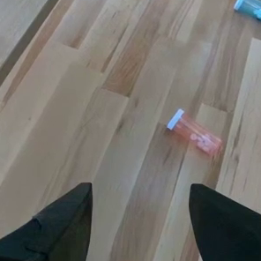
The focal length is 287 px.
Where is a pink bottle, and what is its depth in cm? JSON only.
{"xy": [194, 133], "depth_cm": 33.8}
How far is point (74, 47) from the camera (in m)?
0.383
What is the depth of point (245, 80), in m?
0.385
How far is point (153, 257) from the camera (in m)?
0.284
